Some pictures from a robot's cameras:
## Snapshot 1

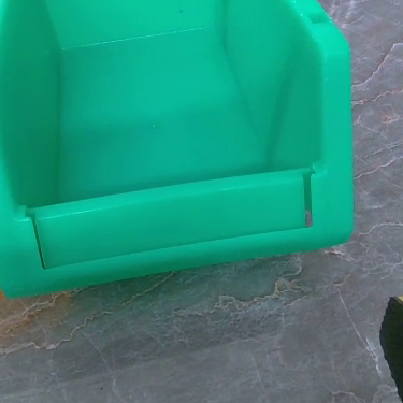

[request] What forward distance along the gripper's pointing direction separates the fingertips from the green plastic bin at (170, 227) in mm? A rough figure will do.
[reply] 46 mm
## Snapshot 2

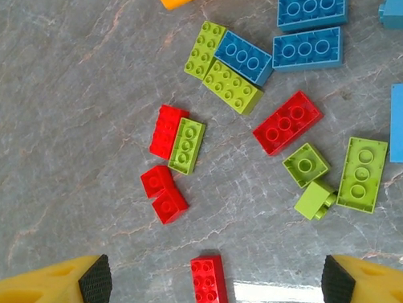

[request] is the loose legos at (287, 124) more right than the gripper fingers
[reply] yep
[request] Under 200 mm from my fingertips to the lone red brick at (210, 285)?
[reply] nope
